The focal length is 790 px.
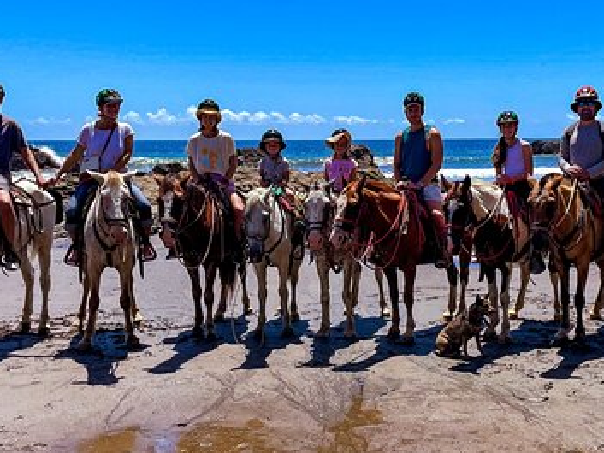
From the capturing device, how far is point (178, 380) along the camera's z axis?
8746 mm

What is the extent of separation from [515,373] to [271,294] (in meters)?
6.06

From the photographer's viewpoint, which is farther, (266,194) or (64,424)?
(266,194)

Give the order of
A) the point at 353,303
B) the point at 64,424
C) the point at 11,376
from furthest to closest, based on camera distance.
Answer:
the point at 353,303 > the point at 11,376 > the point at 64,424

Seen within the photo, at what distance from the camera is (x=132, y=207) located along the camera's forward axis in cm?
1022

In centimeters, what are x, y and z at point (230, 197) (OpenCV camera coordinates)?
(-93, -38, 1061)

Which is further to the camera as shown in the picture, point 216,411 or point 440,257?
point 440,257

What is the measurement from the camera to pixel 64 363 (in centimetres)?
960

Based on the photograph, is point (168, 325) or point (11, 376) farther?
point (168, 325)

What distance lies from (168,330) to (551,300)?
6.09 m

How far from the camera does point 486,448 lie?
6375 millimetres

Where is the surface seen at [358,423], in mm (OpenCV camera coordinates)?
(515, 1781, 7171)

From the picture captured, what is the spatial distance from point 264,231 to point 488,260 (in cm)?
284

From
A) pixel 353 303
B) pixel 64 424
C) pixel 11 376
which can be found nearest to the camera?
pixel 64 424

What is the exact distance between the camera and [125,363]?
31.4ft

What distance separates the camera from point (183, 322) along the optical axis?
39.2 ft

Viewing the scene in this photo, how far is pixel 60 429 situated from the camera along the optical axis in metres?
7.33

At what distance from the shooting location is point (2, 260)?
11.3 metres

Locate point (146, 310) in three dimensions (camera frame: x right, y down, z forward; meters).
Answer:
(-2.41, 1.32, 12.82)

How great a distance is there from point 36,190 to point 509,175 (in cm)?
653

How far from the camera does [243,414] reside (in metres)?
7.58

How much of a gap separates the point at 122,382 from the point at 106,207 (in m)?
2.13

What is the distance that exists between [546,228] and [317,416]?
12.1ft
